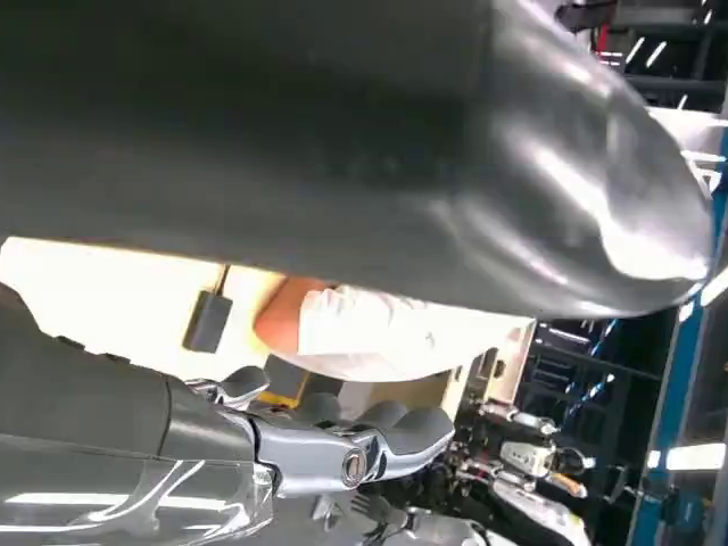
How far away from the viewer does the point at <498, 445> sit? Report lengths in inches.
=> 151.3 in.
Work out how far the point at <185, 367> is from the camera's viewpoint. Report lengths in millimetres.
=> 541 mm.
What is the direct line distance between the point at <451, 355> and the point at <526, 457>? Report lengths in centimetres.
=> 338.4 cm.
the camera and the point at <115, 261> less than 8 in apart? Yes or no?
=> No.
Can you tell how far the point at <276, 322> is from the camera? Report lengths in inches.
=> 25.8 in.
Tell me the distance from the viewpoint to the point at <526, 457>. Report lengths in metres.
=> 3.742 m.
